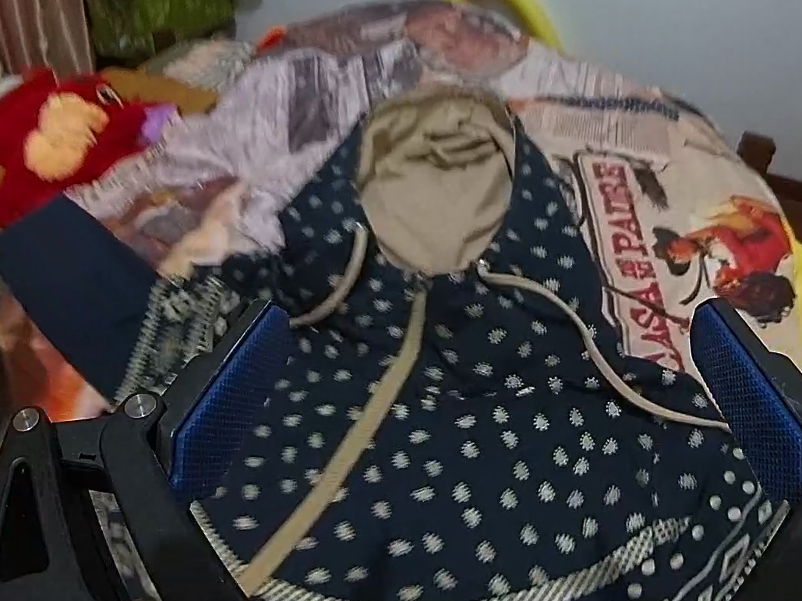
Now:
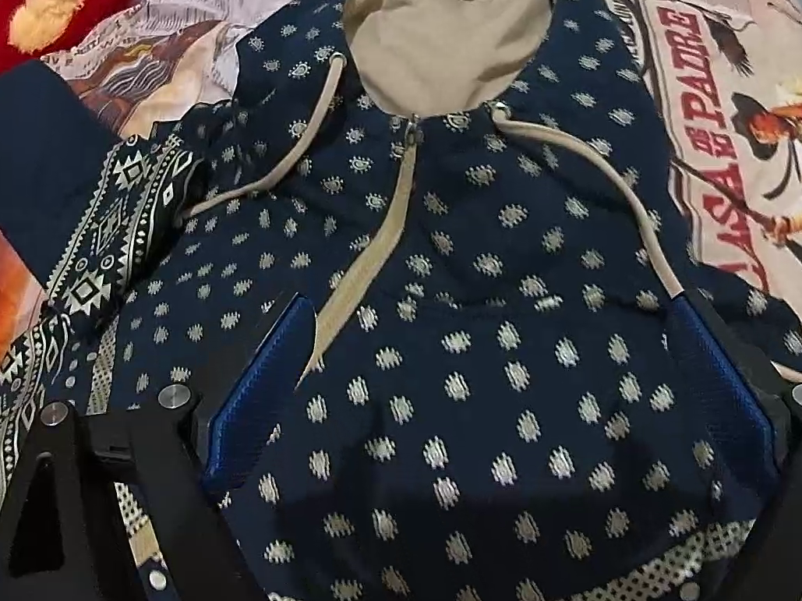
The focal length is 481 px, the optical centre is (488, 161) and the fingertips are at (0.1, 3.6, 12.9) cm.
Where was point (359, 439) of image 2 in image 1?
[406, 490]
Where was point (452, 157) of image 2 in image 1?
[452, 299]
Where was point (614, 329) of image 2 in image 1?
[572, 404]
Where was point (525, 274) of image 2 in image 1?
[508, 374]
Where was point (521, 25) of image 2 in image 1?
[489, 195]
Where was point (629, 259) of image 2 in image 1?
[577, 358]
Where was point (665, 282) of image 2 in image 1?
[603, 371]
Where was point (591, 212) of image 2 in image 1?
[549, 329]
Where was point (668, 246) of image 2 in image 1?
[603, 348]
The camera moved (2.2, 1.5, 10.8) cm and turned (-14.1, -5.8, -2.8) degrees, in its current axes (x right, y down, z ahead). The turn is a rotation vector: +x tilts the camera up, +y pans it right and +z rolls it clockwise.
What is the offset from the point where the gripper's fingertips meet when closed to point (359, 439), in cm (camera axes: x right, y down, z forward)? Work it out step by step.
In image 1: (406, 490)
Lens distortion: too large to triangulate
Depth by eye ≈ 16.8 cm
Right of the camera ≈ -5.3 cm
Down from the camera ≈ 11.4 cm
Offset = (right, down, depth) - fingertips = (-5.3, 11.4, 16.8) - (0.1, 3.6, 12.9) = (-5.4, 7.8, 3.9) cm
If I closed now, would that point be between the fingertips? no
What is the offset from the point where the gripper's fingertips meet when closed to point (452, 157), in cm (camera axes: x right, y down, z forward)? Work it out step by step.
In image 1: (452, 299)
Lens distortion: small
With the camera's turn undone = (452, 299) rotated by (14.1, 5.8, 2.8) degrees = (498, 176)
Parallax in x = 498 - 452 = 46 px
Pixels from centre = 498 - 488 = 10 px
Depth = (focal length · move right - pixels from centre · move ahead) / parallax = (481 · 2.2 - 10 · 10.8) / 46 = (1058.2 - 108) / 46 = 950.2 / 46 = 20.7 cm
Right of the camera = (x - centre x) · depth / focal length = (452 - 488) · 20.7 / 481 = -1.5 cm
Down from the camera = (y - centre y) · depth / focal length = (157 - 161) · 20.7 / 481 = -0.2 cm
Offset = (right, down, depth) - fingertips = (-1.5, -0.2, 20.7) - (0.1, 3.6, 12.9) = (-1.6, -3.8, 7.8) cm
If I closed now, would that point be between the fingertips? no
